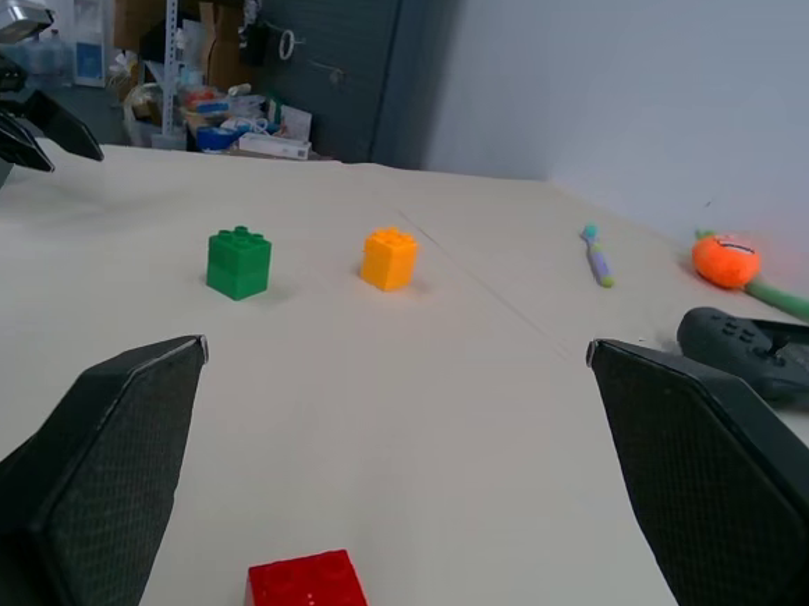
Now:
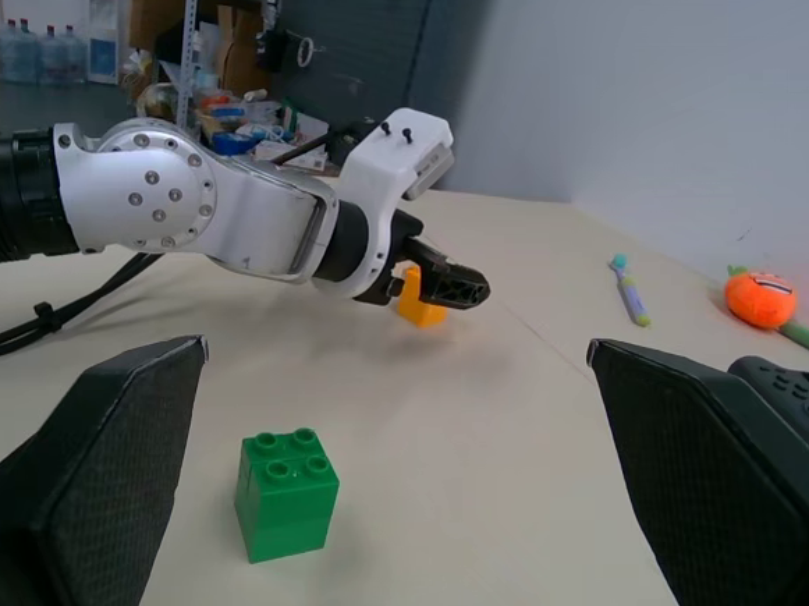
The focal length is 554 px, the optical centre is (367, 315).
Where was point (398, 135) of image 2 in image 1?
moved
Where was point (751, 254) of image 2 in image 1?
[719, 219]
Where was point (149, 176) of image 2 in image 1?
moved
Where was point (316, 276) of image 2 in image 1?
moved
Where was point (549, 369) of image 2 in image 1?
[509, 326]
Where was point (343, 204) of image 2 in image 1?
moved
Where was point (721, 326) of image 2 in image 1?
[686, 287]
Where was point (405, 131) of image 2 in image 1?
moved
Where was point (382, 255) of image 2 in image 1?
moved
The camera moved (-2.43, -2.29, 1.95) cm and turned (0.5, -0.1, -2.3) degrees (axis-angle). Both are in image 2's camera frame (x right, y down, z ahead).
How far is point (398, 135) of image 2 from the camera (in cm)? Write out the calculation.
Same point in image 1: it moved, so can't triangulate
Depth by eye ≈ 32.1 cm
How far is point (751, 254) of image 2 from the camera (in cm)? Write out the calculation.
Same point in image 1: (719, 219)
Lens distortion: small
With the camera's turn undone = (719, 219) rotated by (-0.5, 0.1, 2.3) degrees = (723, 238)
Disparity in x = 723 - 751 = -28 px
Pixels from centre = 723 - 367 = 356 px
Depth = (focal length * move right - pixels from centre * move ahead) / disparity = (554 * (-2.43) - 356 * 1.95) / (-28) = (-1346.22 - 694.2) / (-28) = -2040.42 / (-28) = 72.9 cm
